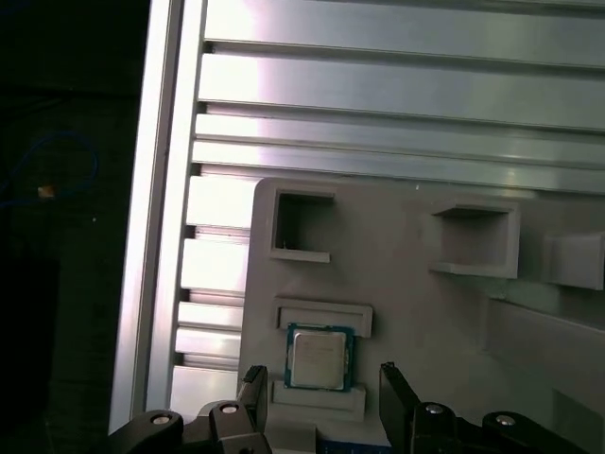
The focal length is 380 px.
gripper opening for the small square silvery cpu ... 3.7 centimetres.
